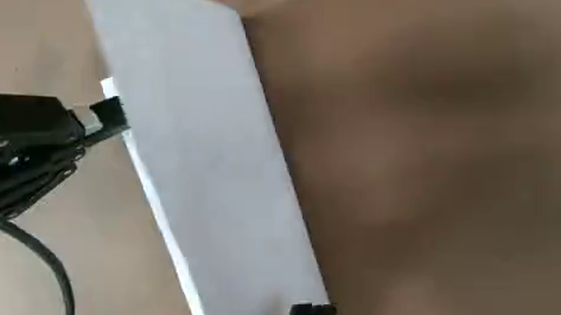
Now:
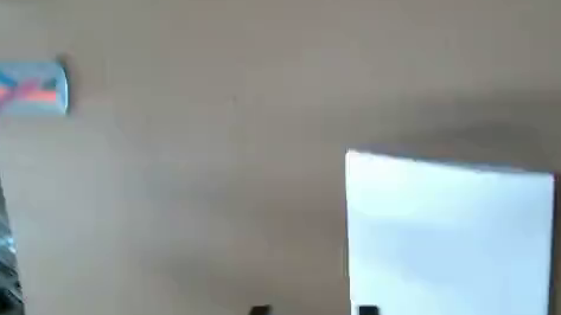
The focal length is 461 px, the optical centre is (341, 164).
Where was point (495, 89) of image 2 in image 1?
out of view
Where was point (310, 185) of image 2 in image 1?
hidden
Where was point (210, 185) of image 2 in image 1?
hidden
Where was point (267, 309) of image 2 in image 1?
on the gripper
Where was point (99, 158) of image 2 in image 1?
out of view
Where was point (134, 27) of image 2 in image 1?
out of view
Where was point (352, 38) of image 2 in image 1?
out of view
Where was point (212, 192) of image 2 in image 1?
hidden
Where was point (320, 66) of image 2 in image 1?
[63, 11]
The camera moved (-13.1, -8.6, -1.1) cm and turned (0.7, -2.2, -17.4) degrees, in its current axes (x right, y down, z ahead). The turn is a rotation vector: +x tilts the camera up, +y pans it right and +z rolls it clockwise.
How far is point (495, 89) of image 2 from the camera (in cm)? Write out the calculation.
Match in image 1: out of view, so can't triangulate
Depth by eye ≈ 26.8 cm
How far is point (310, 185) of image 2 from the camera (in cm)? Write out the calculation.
Match in image 1: hidden, so can't triangulate
Depth by eye ≈ 37.0 cm
